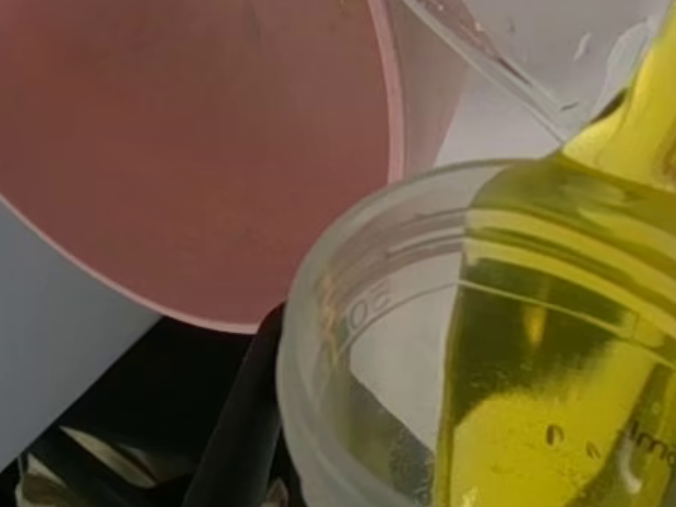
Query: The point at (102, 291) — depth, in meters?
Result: About 0.654 m.
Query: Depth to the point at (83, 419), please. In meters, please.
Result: About 0.773 m.
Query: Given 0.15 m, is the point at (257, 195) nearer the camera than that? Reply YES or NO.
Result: NO.
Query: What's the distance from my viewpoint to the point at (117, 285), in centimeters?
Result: About 23.4 cm.
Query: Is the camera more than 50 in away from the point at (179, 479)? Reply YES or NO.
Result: NO.
